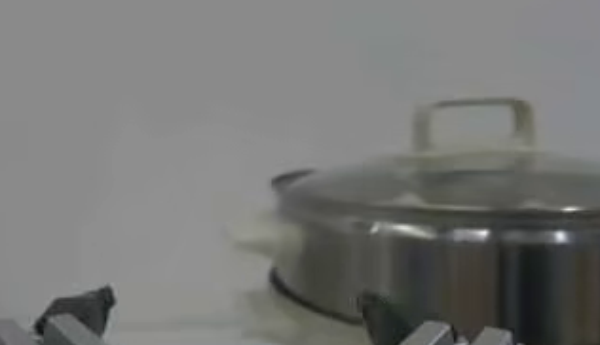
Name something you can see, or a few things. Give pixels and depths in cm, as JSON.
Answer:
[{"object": "covered steamer", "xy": [496, 253], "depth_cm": 35.3}]

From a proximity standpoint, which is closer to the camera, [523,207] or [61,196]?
[523,207]

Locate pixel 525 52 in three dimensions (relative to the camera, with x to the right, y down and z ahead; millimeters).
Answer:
(269, -147, 796)

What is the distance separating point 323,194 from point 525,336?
0.462 ft

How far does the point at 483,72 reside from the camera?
0.794 metres

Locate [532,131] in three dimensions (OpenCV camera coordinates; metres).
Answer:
(0.276, -0.050, 0.795)

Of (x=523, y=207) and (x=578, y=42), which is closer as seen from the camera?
(x=523, y=207)

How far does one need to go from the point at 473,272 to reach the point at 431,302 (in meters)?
0.029

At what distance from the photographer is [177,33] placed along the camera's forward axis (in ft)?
2.432

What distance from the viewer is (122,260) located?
762mm

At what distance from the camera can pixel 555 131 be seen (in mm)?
812

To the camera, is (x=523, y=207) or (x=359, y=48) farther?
(x=359, y=48)

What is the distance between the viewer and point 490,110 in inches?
31.56

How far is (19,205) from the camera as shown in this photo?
0.738 m

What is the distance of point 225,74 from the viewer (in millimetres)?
755

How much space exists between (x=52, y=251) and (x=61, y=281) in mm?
40

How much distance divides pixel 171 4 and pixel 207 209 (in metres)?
0.254

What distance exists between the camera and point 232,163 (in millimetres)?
769
